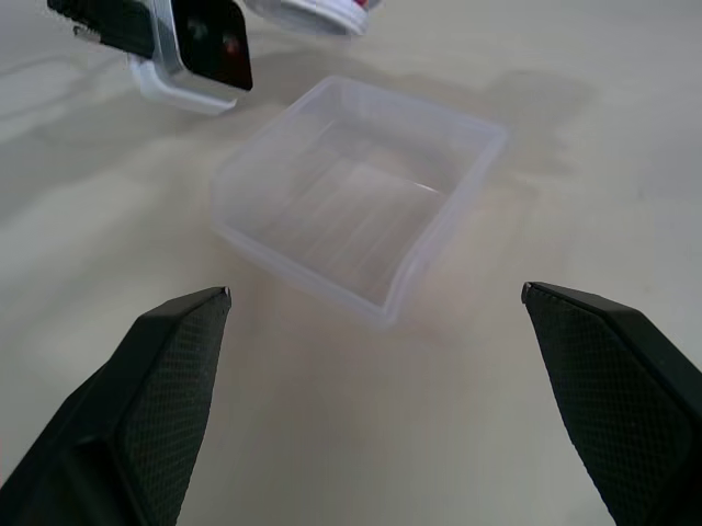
Input: What's the camera depth reading for the spot at (129,388)?
Output: 6cm
Input: Find the distance between the spot at (600,334) and the camera.
Output: 7cm
Input: Report the depth value at the spot at (457,241).
Output: 22cm
Input: Which is at a greater distance from the camera, the spot at (213,98) or the spot at (299,164)?
Output: the spot at (299,164)
Input: How much distance lies between the spot at (170,507) and the spot at (299,164), point to point?
Output: 22cm
Input: Estimate how far the spot at (600,334) lies from the spot at (129,388) in the physical scene.
Output: 8cm
Input: distance the spot at (457,241) and the spot at (187,467)
Output: 17cm
Input: What depth would a depth sensor at the camera report for the spot at (170,507)?
Output: 7cm
